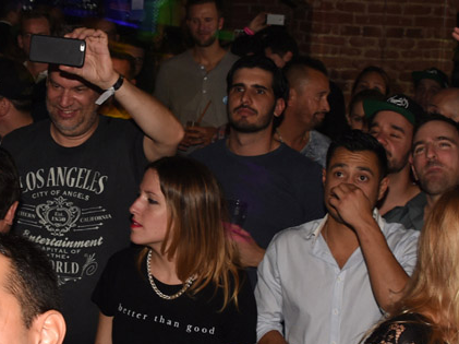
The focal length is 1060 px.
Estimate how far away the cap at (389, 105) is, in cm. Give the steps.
Edge pixels: (363, 108), (421, 111)
True span across the line of sight ≈ 18.4 cm
Apparent span = √((421 - 363)² + (111 - 108)²) = 58 px
Distance = focal length · true span / apparent span = 1060 · 18.4 / 58 = 336.3 cm
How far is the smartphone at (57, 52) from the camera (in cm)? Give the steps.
Edge pixels: (29, 47), (85, 54)
True span across the line of sight ≈ 14.5 cm
Apparent span = √((85 - 29)² + (54 - 47)²) = 56 px
Distance = focal length · true span / apparent span = 1060 · 14.5 / 56 = 274.5 cm
